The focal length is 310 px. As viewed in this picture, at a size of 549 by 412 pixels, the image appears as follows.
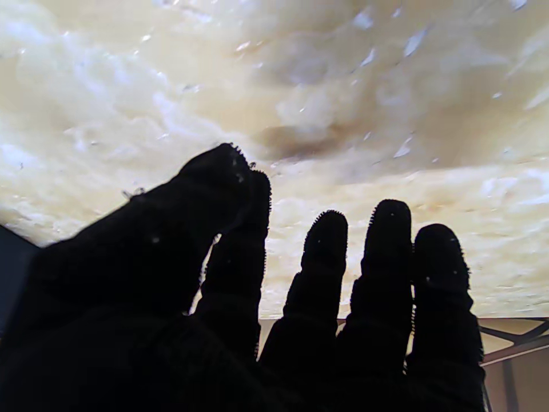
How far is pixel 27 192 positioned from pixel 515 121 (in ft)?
0.97

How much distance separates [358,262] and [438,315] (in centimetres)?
16.9

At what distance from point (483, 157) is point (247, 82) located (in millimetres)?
124

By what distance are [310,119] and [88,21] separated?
0.10 m

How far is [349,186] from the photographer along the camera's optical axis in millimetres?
187

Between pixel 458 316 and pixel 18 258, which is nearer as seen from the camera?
pixel 458 316

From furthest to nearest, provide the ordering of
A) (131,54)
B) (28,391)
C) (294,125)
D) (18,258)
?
(18,258)
(294,125)
(131,54)
(28,391)

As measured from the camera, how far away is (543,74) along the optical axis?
12.0 cm

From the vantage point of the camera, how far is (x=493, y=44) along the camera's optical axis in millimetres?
113

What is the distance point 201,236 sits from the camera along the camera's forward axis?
0.229ft

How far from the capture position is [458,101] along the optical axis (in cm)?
13.3

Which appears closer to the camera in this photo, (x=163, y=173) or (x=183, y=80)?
(x=183, y=80)

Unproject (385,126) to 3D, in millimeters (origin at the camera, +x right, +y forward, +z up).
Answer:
(52, 147, 37)

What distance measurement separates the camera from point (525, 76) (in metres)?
0.12

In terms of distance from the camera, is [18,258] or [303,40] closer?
[303,40]

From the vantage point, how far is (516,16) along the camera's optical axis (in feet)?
0.34

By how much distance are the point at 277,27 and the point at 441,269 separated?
0.344ft

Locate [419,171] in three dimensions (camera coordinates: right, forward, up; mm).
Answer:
(80, 172, 19)

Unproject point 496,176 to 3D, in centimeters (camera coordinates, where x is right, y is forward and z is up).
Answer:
(12.2, 17.0, 1.6)

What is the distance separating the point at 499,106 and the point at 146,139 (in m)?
0.17

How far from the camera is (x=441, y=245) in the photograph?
11.2cm

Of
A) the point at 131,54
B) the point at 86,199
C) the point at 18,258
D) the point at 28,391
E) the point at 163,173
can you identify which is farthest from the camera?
the point at 18,258

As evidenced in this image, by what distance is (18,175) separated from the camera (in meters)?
0.20
